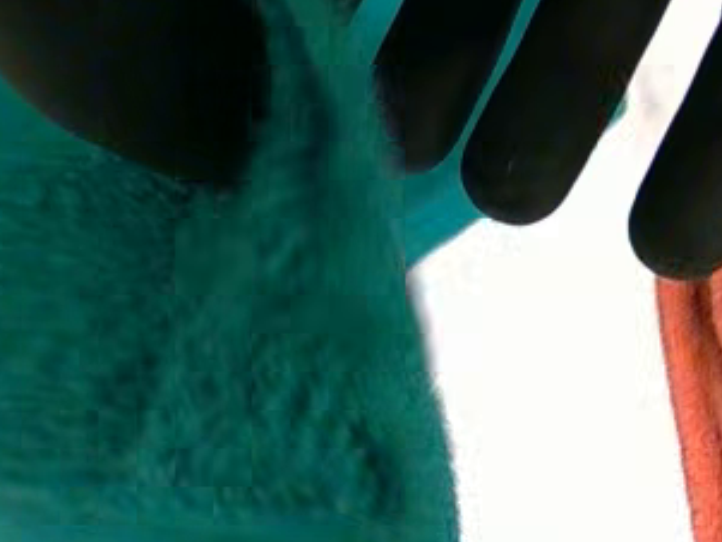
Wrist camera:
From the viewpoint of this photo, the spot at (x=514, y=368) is 30 centimeters away.
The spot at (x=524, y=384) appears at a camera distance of 30 centimeters.
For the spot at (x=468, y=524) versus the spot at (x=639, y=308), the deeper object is the spot at (x=639, y=308).
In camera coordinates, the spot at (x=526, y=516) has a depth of 30 centimeters.
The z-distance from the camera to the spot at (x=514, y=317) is 30 centimeters.
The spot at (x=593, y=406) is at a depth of 32 centimeters.
